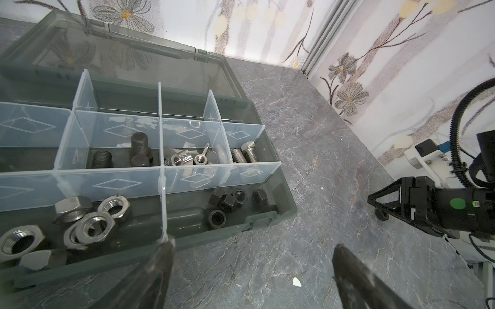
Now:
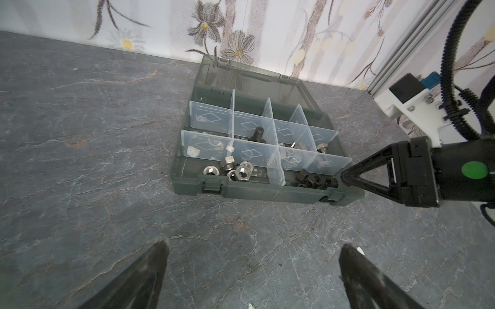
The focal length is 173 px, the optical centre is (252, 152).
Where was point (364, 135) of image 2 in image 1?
[299, 121]
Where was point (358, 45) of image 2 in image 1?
[288, 16]
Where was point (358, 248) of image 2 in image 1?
[294, 279]
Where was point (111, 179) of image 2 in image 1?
out of view
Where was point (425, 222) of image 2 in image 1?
[360, 213]
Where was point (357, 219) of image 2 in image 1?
[292, 235]
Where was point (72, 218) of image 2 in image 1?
out of view
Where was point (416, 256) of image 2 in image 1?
hidden
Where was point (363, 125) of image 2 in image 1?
[297, 110]
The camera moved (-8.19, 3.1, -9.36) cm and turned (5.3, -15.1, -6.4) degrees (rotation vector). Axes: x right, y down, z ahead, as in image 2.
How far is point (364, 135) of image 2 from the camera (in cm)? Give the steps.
In image 1: (299, 121)
Lens distortion: small
With the camera's turn undone = (299, 121) rotated by (-5.3, 15.1, 6.4) degrees = (355, 143)
Shift in x = 355 - 364 = -9 px, too small to triangulate
Depth ~ 48.5 cm
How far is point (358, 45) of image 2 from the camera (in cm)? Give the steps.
In image 1: (288, 16)
Lens distortion: small, but non-square pixels can throw off triangulation
Depth ~ 60.1 cm
